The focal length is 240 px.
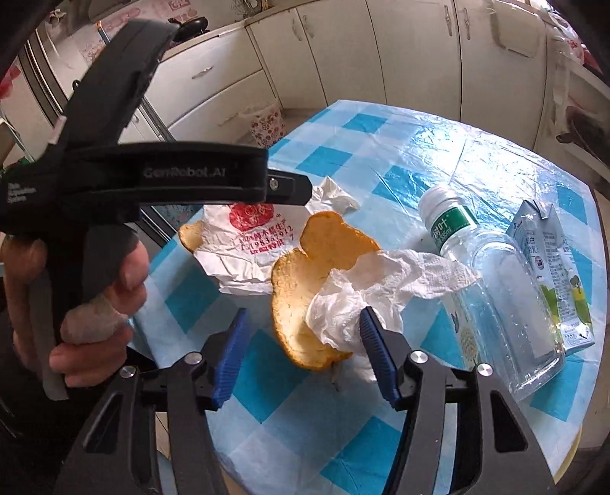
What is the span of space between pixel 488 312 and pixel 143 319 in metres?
0.310

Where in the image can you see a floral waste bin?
[268, 124]

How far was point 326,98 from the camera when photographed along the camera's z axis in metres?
1.093

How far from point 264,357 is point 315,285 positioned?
0.228 ft

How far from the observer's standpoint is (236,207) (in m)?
0.232

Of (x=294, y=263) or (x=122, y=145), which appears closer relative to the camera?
(x=122, y=145)

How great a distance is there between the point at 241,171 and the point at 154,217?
572 mm

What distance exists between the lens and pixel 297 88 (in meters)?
1.133

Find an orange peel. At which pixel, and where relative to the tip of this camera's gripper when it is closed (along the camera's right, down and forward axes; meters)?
[316, 259], offset (0.007, -0.033, 0.041)

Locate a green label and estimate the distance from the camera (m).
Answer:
(453,224), 0.136 m

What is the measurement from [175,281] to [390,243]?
22.7cm

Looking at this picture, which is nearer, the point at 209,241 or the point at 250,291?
the point at 250,291

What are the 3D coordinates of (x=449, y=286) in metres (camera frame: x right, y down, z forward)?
(0.076, 0.017, 0.107)

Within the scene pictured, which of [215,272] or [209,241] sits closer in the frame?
[215,272]

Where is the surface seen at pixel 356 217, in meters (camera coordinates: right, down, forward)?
(0.049, -0.036, 0.220)

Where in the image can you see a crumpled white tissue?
(365,297)

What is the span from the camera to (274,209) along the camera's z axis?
0.229 m

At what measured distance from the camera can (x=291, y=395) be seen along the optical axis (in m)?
0.145

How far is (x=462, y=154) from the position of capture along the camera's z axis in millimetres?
227

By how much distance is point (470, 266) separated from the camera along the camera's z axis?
0.357 ft

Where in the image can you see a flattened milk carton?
[552,267]

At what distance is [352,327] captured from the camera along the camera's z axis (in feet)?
0.401
